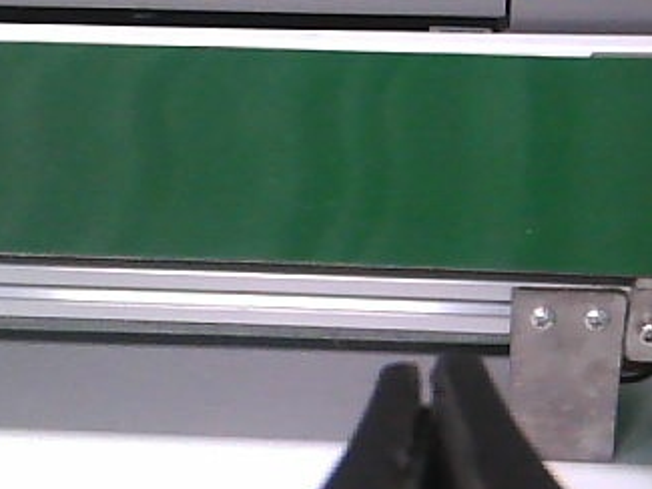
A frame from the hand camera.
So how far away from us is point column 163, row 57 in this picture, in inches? about 16.5 inches
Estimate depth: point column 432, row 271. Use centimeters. about 29.4 centimeters
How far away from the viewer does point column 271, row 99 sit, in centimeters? about 38.4 centimeters
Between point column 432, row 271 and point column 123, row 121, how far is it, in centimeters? about 14.6 centimeters
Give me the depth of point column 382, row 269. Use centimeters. about 29.6 centimeters
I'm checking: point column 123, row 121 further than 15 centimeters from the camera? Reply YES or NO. YES
